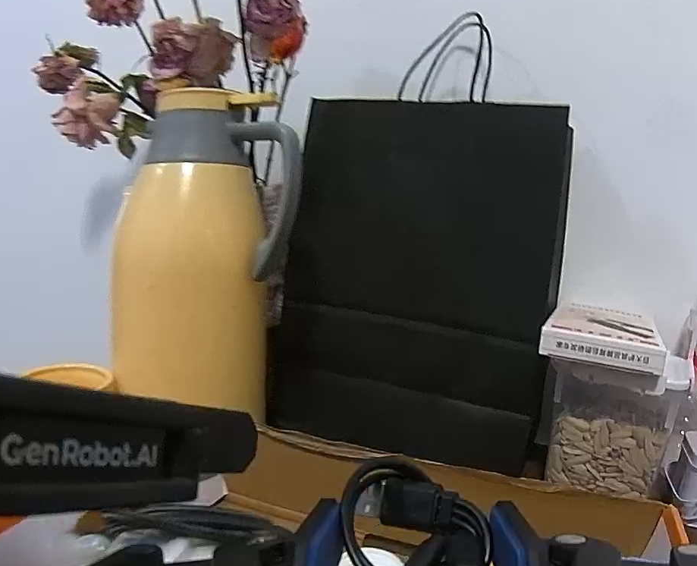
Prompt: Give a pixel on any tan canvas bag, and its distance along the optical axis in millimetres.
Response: No tan canvas bag in view

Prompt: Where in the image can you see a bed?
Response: Not in this picture

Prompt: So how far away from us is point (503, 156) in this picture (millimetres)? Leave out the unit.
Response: 453

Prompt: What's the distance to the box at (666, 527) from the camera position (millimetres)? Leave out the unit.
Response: 264

